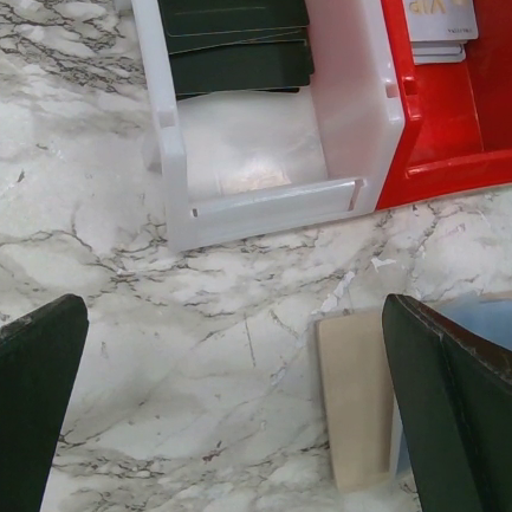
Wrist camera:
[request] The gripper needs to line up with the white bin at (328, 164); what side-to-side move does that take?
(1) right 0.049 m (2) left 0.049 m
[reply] (1)
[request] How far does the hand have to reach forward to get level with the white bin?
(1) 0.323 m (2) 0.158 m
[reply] (2)
